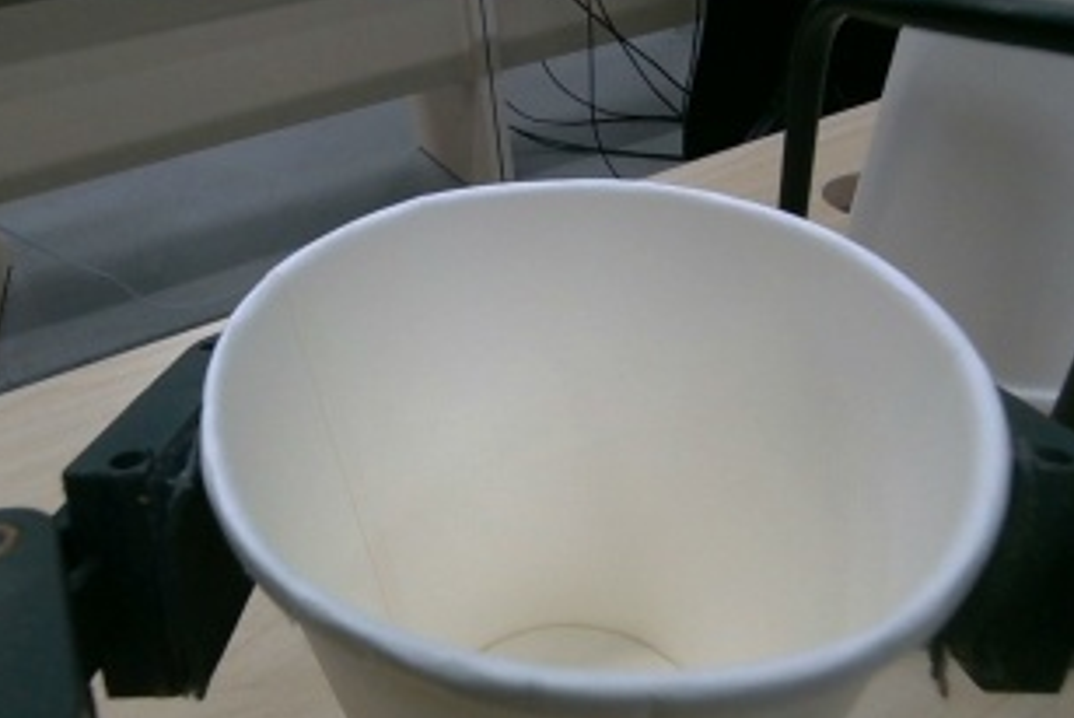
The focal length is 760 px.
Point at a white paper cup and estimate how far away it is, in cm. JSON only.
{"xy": [603, 436], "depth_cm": 10.4}
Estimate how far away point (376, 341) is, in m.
0.09
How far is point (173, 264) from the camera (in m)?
1.76
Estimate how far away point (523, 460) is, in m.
0.11
